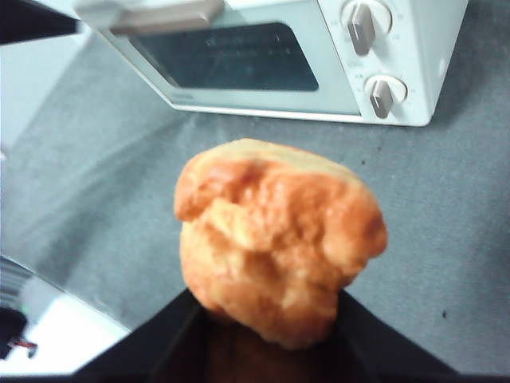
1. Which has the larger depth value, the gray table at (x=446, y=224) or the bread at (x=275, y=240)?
gray table
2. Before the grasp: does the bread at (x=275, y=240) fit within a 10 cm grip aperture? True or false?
true
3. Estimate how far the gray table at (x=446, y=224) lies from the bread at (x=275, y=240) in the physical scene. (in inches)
11.4
